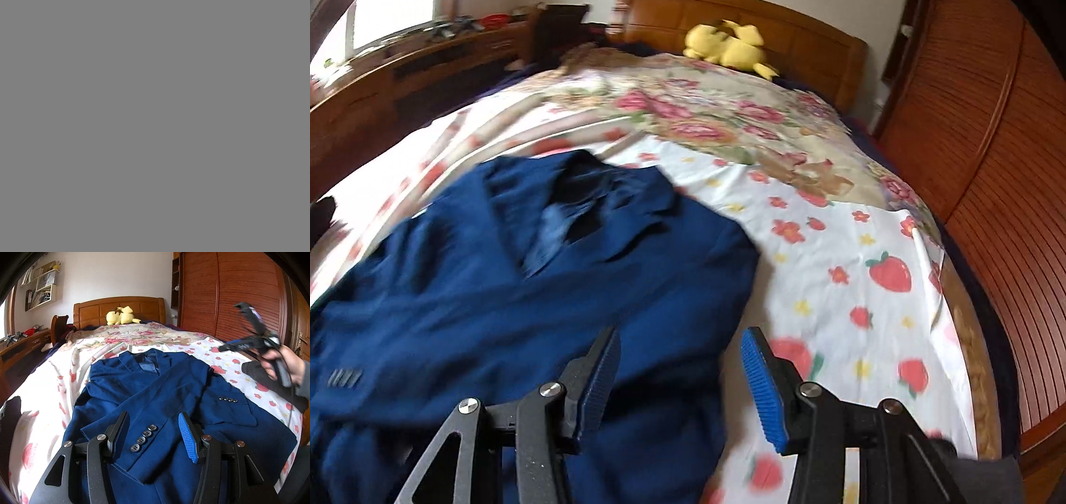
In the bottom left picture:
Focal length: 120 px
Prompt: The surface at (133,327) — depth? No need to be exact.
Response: Around 1236 mm.

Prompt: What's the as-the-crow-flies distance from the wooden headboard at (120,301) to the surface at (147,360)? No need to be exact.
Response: Around 1458 mm.

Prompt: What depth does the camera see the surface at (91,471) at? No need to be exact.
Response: Around 42 mm.

